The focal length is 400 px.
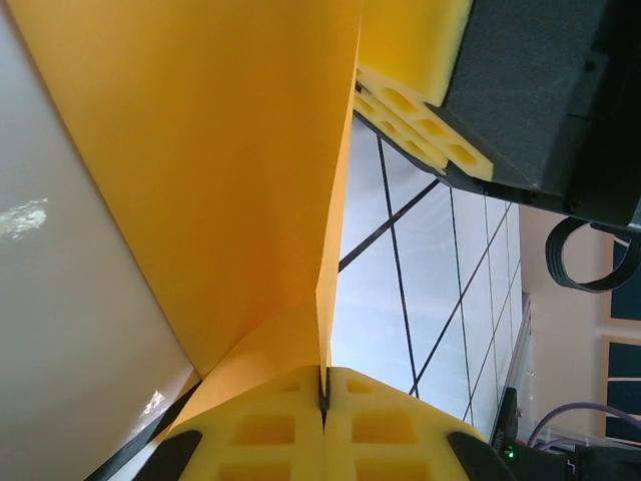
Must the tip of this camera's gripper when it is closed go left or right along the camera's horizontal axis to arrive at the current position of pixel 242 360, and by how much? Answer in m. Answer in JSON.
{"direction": "left", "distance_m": 0.022}

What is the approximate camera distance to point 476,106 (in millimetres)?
87

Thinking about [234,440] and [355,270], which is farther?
[355,270]

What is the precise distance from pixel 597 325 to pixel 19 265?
0.75 m

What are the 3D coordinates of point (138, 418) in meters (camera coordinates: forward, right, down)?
(0.088, -0.040, 0.039)

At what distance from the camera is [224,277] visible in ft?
0.35

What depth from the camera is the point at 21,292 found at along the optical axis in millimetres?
69

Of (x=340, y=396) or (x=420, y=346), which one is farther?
(x=420, y=346)

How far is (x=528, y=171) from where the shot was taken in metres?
0.10

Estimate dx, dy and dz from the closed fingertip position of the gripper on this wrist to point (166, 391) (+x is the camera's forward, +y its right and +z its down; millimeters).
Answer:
(0, -38, 1)

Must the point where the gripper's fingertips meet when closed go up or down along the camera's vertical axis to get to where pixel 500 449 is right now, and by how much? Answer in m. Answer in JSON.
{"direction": "down", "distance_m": 0.188}

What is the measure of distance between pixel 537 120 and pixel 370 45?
4.3 cm

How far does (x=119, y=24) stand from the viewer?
8.0cm

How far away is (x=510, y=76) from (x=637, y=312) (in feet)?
2.22

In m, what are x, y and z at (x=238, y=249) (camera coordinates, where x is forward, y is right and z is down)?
(0.109, -0.022, 0.002)

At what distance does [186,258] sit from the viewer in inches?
3.81

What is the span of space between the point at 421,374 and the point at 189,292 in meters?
0.18

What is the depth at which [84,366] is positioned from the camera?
78mm

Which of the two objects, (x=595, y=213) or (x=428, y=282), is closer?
(x=595, y=213)

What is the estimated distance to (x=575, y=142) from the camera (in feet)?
0.33

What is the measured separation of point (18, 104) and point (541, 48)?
4.14 inches

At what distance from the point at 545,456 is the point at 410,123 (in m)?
0.44

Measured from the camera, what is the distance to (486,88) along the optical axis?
86 mm

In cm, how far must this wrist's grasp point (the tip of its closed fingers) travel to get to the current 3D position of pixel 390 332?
11.0

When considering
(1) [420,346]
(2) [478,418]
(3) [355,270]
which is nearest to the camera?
(3) [355,270]

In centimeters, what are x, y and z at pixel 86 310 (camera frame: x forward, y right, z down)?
(7.8, -4.6, 1.3)

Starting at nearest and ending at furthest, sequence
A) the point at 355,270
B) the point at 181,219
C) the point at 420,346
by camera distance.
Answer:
1. the point at 181,219
2. the point at 355,270
3. the point at 420,346
